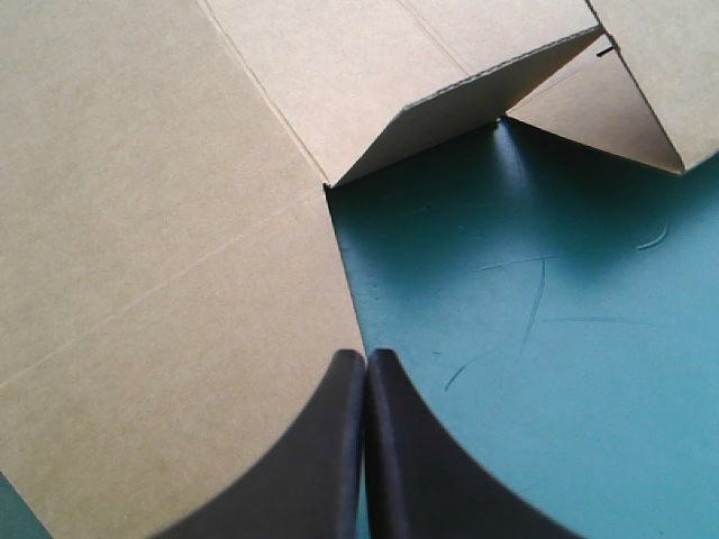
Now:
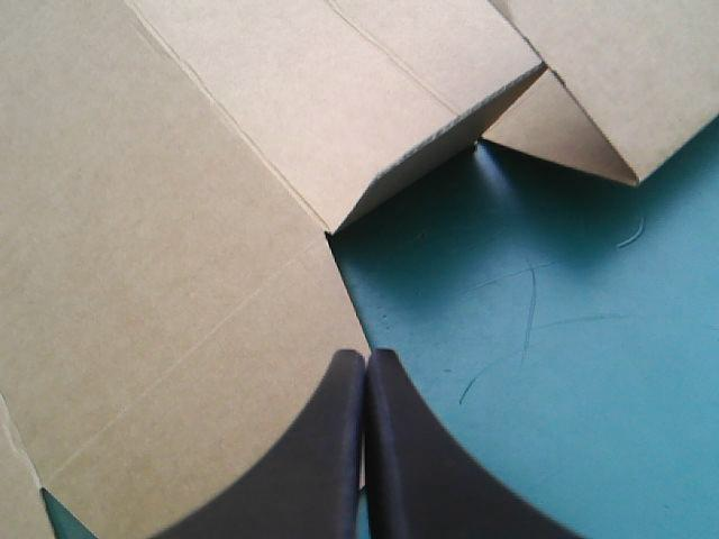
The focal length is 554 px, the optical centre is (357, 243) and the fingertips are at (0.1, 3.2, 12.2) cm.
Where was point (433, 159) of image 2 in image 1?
[454, 125]
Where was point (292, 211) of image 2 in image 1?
[291, 158]
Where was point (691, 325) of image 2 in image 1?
[709, 339]
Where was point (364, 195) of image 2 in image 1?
[373, 146]
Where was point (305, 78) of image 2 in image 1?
[323, 25]
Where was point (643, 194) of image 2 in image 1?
[672, 196]
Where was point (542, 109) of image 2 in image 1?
[575, 95]
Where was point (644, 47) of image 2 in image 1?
[708, 28]
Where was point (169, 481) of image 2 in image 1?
[103, 429]
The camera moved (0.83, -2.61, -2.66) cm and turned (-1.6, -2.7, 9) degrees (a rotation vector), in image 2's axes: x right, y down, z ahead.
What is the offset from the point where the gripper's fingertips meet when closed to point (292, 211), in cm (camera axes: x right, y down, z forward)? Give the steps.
Match in image 1: (291, 158)
Lens distortion: small
Corrected for the turn = (291, 158) rotated by (1.6, 2.7, -9) degrees = (303, 152)
Shift in y = 152 - 211 = -59 px
Pixels from centre = 152 - 243 = -91 px
Depth = (focal length * move down - pixels from centre * move ahead) / shift = (554 * (-2.61) - (-91) * (-2.66)) / (-59) = (-1445.94 - 242.06) / (-59) = -1688 / (-59) = 28.6 cm
Right of the camera = (x - centre x) * depth / focal length = (292 - 357) * 28.6 / 554 = -3.4 cm
Down from the camera = (y - centre y) * depth / focal length = (211 - 243) * 28.6 / 554 = -1.7 cm
From the fingertips = (right, down, depth) - fingertips = (-3.4, -1.7, 28.6) - (0.1, 3.2, 12.2) = (-3.5, -4.9, 16.4) cm
Between the fingers? no
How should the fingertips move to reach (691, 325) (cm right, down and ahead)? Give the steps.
Match in image 1: (709, 339)
Lens distortion: small
Corrected for the turn = (709, 339) rotated by (1.6, 2.7, -9) degrees = (755, 266)
Shift in x = 755 - 691 = 64 px
Pixels from centre = 755 - 357 = 398 px
Depth = (focal length * move right - pixels from centre * move ahead) / shift = (554 * 0.83 - 398 * (-2.66)) / 64 = (459.82 - (-1058.68)) / 64 = 1518.5 / 64 = 23.7 cm
Right of the camera = (x - centre x) * depth / focal length = (691 - 357) * 23.7 / 554 = 14.3 cm
Down from the camera = (y - centre y) * depth / focal length = (325 - 243) * 23.7 / 554 = 3.5 cm
From the fingertips = (right, down, depth) - fingertips = (14.3, 3.5, 23.7) - (0.1, 3.2, 12.2) = (14.2, 0.3, 11.5) cm
Between the fingers? no
